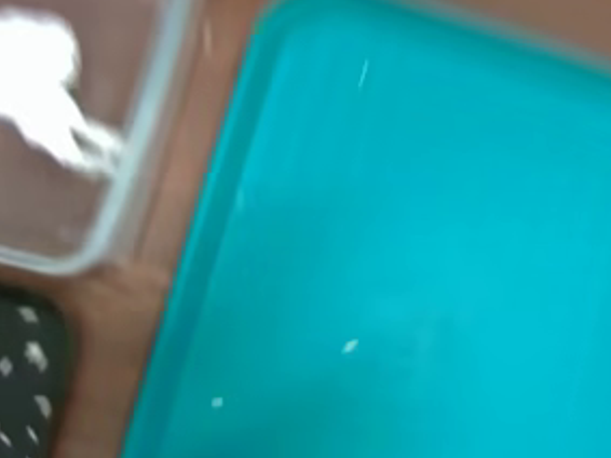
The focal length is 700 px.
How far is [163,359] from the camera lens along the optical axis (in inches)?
14.59

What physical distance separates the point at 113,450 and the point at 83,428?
0.019 metres

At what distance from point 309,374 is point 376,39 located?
7.45 inches

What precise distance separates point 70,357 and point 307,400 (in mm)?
123

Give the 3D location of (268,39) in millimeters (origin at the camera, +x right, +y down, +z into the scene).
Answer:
(-18, -101, 394)

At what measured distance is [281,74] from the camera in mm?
398

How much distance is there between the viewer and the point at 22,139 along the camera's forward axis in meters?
0.394

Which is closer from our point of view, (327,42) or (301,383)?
(301,383)

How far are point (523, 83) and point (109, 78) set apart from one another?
0.228 meters

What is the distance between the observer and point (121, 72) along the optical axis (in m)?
0.397

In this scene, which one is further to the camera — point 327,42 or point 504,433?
point 327,42

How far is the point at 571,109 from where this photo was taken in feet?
1.304

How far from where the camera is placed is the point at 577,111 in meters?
0.397

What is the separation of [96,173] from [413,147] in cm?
16.9

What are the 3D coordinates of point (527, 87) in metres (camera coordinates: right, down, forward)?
(0.129, -0.082, 0.399)

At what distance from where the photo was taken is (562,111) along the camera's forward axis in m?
0.397

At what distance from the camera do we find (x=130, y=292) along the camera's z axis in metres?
0.383

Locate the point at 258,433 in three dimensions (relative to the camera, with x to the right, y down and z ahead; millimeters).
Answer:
(-24, 107, 369)

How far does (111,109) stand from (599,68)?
0.886 ft

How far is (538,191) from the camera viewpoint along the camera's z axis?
39.0 centimetres
